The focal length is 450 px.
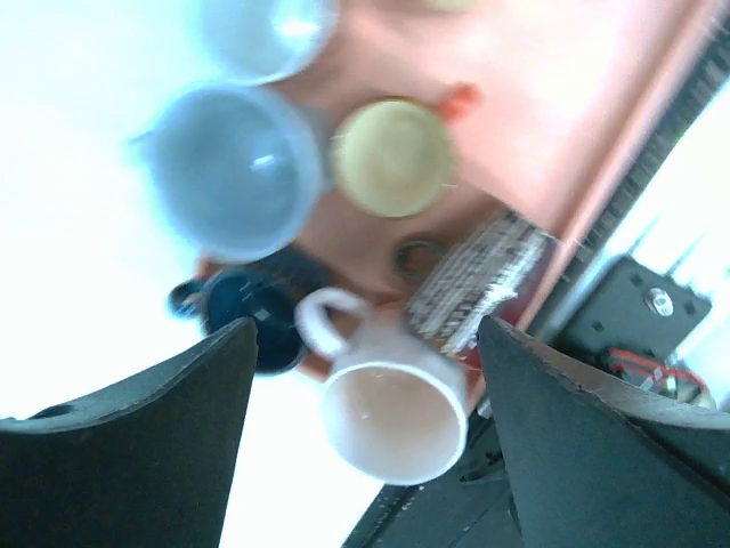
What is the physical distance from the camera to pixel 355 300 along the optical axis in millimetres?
291

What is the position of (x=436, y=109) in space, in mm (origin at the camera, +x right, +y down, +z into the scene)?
(40, -102, 269)

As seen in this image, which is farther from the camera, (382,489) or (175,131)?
(382,489)

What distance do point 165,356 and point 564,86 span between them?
1.255 feet

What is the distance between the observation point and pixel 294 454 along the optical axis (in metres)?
0.424

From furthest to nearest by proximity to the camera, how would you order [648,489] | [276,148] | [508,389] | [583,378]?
[276,148] → [508,389] → [583,378] → [648,489]

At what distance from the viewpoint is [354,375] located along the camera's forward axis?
27.1 cm

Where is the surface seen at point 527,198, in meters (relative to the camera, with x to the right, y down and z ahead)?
(0.098, -0.049, 0.277)

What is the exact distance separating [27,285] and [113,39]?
0.803ft

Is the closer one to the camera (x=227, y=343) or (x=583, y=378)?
(x=583, y=378)

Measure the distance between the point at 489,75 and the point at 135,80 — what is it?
0.247 m

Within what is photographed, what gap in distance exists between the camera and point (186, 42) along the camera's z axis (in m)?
0.299

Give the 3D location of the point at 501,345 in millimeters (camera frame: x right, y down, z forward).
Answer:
(36, 19, 124)

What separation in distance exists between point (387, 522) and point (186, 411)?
0.405 metres

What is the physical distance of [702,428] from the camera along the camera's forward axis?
0.050 meters

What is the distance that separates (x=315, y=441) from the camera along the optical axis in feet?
1.353

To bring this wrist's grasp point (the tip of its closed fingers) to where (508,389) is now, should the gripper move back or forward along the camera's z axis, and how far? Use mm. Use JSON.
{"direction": "back", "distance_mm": 32}

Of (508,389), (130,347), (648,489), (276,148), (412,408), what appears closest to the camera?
(648,489)

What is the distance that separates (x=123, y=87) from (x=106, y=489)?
337mm

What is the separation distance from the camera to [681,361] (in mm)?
307

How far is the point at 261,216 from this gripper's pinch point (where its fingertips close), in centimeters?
11.0

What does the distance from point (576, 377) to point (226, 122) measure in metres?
0.195

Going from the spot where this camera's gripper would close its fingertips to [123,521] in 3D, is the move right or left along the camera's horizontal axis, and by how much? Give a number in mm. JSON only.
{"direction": "left", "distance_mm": 39}

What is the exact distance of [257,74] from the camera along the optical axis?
0.290m

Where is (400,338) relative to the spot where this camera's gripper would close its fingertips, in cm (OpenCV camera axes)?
(1.9, 1.9, 11.0)

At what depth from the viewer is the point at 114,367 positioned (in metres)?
0.426

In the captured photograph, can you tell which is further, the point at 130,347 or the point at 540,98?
the point at 130,347
